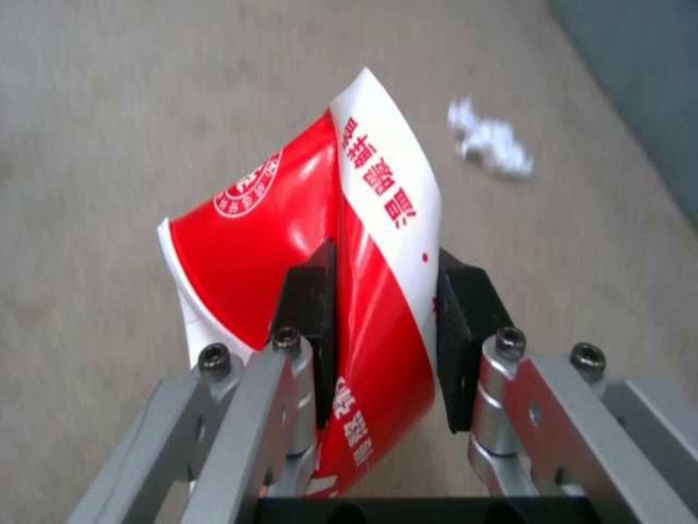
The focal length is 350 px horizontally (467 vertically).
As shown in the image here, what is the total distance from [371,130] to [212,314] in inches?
2.81

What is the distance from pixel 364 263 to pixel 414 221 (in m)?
0.017

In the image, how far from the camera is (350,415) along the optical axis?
0.317 feet

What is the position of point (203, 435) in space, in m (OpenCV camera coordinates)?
(-0.030, 0.027, 0.072)

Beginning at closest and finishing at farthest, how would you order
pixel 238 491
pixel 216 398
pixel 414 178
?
pixel 238 491 → pixel 216 398 → pixel 414 178

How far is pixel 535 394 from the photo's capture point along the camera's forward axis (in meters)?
0.069

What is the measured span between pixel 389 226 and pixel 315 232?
3.2 centimetres

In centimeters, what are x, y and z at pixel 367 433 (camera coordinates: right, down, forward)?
(0.5, 3.7, 10.0)

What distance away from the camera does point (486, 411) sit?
0.082m

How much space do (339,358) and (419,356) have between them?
25 mm

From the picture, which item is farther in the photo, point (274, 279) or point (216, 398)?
point (274, 279)

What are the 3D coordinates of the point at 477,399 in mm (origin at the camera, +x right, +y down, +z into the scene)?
(31, 25, 85)

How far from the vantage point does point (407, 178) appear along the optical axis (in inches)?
4.16

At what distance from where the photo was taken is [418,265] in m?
0.103

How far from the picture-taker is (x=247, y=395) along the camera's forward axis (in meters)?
0.066

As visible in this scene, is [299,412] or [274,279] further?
[274,279]

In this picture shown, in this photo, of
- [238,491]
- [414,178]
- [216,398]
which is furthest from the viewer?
[414,178]

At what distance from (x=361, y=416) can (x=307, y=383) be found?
0.025m

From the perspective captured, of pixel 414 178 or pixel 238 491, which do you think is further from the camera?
pixel 414 178

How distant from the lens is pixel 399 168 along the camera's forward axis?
4.19 inches

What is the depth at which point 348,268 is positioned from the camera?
0.335ft

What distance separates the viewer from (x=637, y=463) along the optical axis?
0.175ft
